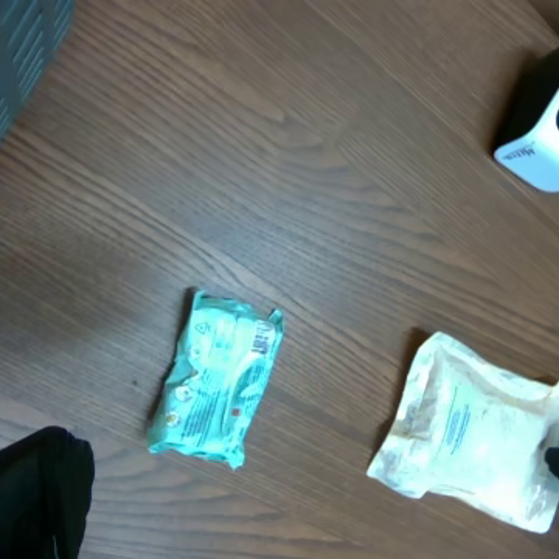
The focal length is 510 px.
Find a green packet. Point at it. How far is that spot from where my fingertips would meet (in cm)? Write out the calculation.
Where the fingertips would meet: pixel (319, 459), depth ≈ 9.5 cm
Green packet: pixel (232, 340), depth ≈ 37.6 cm
Ahead = object depth - fingertip depth = 37.6 - 9.5 = 28.1 cm
Right of the fingertips ≈ -6.8 cm
Down from the fingertips ≈ 1.1 cm
Total distance = sqrt(ahead^2 + right^2 + down^2) = sqrt(28.1^2 + (-6.8)^2 + 1.1^2) = 28.9 cm
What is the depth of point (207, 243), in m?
0.387
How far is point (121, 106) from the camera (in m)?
0.357
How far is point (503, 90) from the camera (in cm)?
49.4
